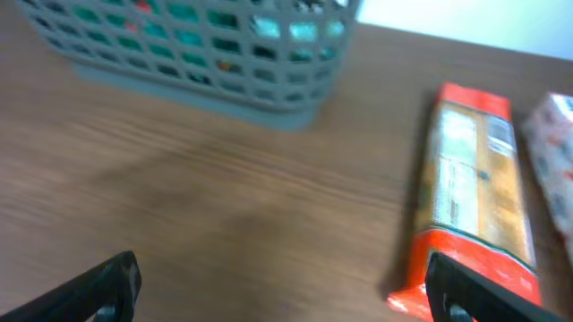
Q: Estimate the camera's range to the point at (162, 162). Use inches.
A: Around 11.3 inches.
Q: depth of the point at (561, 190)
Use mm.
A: Around 269 millimeters.
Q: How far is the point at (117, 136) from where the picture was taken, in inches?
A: Around 12.1 inches.
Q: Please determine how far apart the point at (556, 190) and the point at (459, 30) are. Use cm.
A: Around 36.2 centimeters.
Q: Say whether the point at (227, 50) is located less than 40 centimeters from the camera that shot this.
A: Yes.
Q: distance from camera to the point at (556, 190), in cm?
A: Around 27.4 centimeters.
